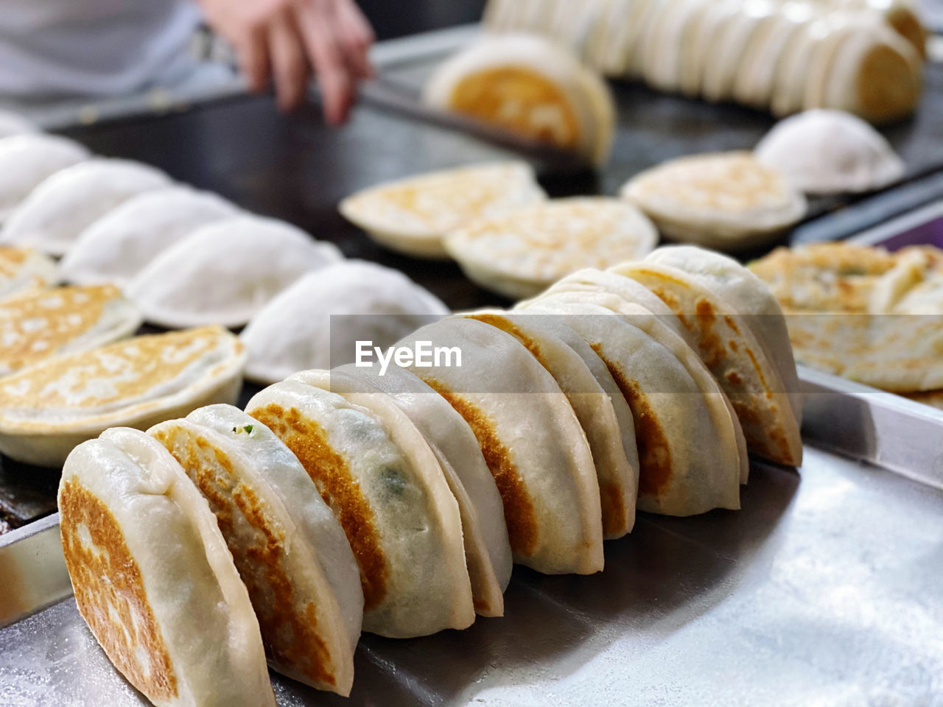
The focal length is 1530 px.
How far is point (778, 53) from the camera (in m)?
1.384
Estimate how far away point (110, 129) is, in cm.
133.8
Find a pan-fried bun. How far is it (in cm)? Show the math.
Location: (275, 541)
Opposite edges: (208, 408), (349, 691)
Apparent size = sqrt((349 - 208)^2 + (691 - 408)^2) = 316 px
True size ≈ 12.5 cm
Distance = focal length * true size / apparent size = 1530 * 12.5 / 316 = 60.5 cm
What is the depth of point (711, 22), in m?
1.465
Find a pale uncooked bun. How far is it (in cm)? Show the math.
Location: (831, 153)
Opposite edges: (761, 141), (902, 166)
Apparent size = sqrt((902 - 761)^2 + (166 - 141)^2) = 143 px
True size ≈ 11.0 cm
Distance = focal length * true size / apparent size = 1530 * 11.0 / 143 = 117.7 cm
